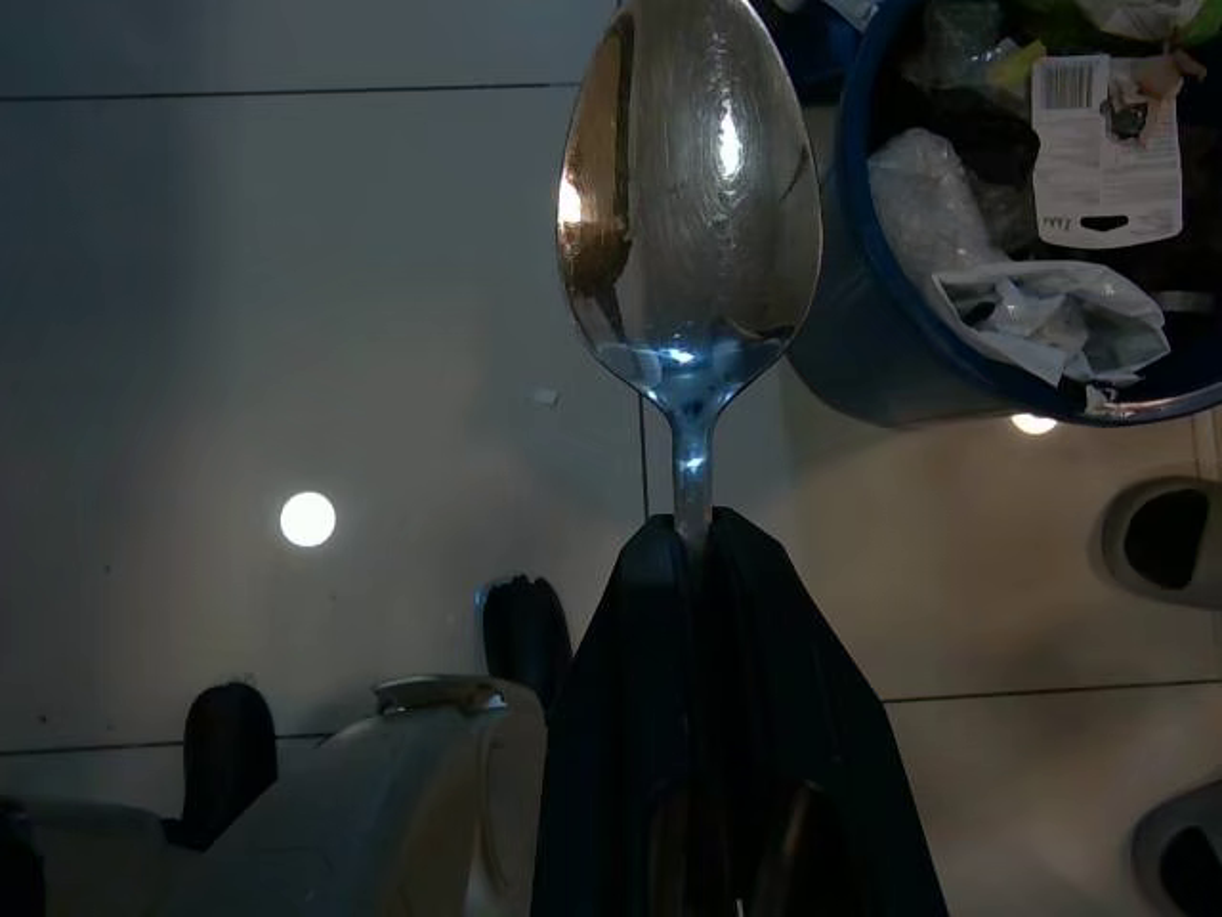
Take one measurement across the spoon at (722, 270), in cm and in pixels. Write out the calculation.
Physical size ≈ 4.1 cm
Endpoints: (560, 270), (818, 270)
Size in pixels = 818 - 560 = 258 px
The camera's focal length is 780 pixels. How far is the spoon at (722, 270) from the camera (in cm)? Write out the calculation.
Depth = focal length · physical size / size in pixels = 780 · 4.1 / 258 = 12.4 cm
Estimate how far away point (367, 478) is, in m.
0.63
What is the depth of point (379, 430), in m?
0.64
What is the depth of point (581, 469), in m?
0.64
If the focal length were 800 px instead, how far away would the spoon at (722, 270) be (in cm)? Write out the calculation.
Depth = focal length · physical size / size in pixels = 800 · 4.1 / 258 = 12.7 cm
